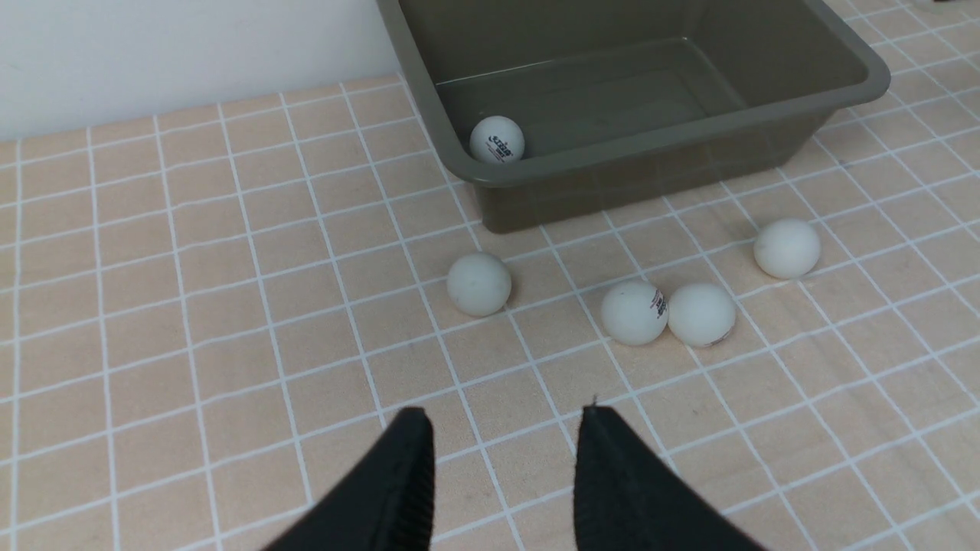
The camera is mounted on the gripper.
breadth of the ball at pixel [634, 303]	1.5 inches
